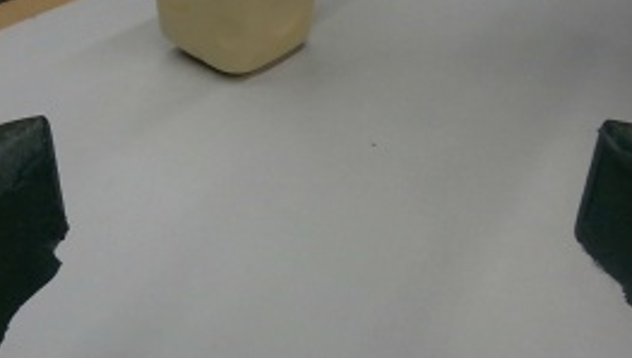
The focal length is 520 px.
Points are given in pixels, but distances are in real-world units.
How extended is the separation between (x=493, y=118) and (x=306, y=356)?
7.13 inches

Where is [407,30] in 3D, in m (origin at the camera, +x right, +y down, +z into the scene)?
(0.066, -0.109, 0.382)

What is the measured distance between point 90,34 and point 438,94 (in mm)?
249

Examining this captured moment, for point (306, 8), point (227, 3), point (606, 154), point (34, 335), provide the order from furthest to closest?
point (306, 8) > point (227, 3) > point (34, 335) > point (606, 154)

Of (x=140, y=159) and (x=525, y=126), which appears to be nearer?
(x=140, y=159)

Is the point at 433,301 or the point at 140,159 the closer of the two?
the point at 433,301

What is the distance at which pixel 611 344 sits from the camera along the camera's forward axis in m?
0.194

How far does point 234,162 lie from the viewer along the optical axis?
26.3 cm

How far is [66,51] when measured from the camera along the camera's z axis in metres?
0.347

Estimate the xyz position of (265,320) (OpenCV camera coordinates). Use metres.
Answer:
(-0.019, 0.053, 0.196)

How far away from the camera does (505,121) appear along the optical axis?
0.298 meters

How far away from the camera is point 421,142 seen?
280mm

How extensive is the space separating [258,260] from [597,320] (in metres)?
0.130

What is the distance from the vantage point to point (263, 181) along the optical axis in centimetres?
25.3

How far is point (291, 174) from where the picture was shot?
10.17 inches

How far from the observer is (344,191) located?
251 mm

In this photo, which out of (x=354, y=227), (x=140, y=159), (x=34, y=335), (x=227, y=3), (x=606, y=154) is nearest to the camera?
(x=606, y=154)

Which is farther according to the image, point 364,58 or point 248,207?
point 364,58

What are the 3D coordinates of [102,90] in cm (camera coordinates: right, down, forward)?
(-13.2, -5.5, 31.1)

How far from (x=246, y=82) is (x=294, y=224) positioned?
125 millimetres

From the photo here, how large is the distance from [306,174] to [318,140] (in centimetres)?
2.8

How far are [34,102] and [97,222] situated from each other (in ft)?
0.387

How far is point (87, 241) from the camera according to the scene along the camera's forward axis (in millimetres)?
220
